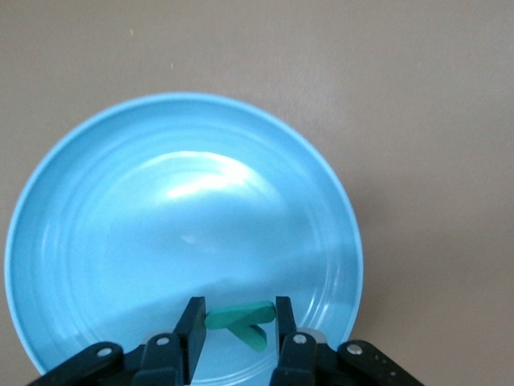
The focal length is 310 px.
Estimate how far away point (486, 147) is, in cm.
20.0
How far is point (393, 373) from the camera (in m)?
0.095
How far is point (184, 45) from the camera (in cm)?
18.9
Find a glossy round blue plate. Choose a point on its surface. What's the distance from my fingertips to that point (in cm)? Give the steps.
Where the fingertips would meet: pixel (240, 314), depth ≈ 16.4 cm
Glossy round blue plate: pixel (96, 240), depth ≈ 18.4 cm
Forward = object depth - fingertip depth = 18.4 - 16.4 = 2.0 cm
Right of the fingertips ≈ -8.7 cm
Down from the fingertips ≈ -3.6 cm
Total distance = √(forward² + right² + down²) = √(2.0² + (-8.7)² + (-3.6)²) = 9.6 cm
